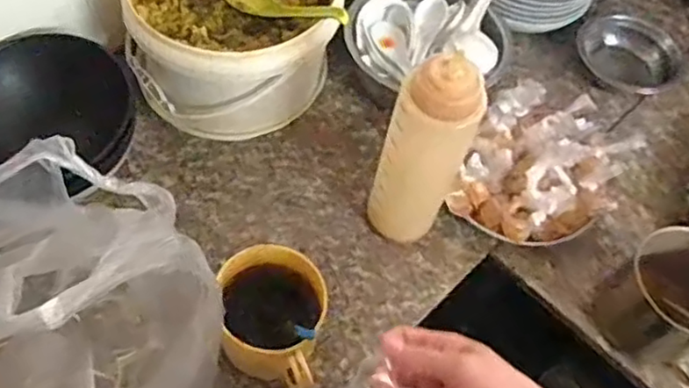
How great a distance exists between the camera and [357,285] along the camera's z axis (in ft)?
2.236

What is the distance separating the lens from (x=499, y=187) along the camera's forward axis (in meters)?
0.709

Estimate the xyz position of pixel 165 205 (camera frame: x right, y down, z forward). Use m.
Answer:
(-0.145, 0.009, 0.514)

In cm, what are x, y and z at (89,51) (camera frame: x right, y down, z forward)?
(-26.3, -14.7, 64.1)

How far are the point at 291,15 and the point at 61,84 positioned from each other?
0.818 feet

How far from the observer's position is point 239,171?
2.407 feet

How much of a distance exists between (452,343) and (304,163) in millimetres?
340

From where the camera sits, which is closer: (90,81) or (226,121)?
(90,81)

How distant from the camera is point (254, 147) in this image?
752mm

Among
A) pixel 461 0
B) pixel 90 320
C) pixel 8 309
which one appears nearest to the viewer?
pixel 8 309

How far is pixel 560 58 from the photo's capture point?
88.6 centimetres

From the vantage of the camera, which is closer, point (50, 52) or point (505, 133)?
point (50, 52)

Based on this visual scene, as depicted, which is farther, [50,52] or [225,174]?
[225,174]

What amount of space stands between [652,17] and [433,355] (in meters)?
0.700

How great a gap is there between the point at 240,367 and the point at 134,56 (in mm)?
371

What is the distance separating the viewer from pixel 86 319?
24.22 inches

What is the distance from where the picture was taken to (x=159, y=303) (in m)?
0.590

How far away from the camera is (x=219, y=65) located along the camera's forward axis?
2.074 ft

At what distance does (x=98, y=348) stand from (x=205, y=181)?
0.216 m

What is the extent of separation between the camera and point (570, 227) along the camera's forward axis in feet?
2.270

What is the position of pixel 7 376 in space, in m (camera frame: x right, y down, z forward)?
(-0.302, 0.163, 0.559)

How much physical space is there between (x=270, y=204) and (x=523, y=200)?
0.264m

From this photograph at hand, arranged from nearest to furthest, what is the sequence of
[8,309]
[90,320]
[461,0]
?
[8,309] < [90,320] < [461,0]
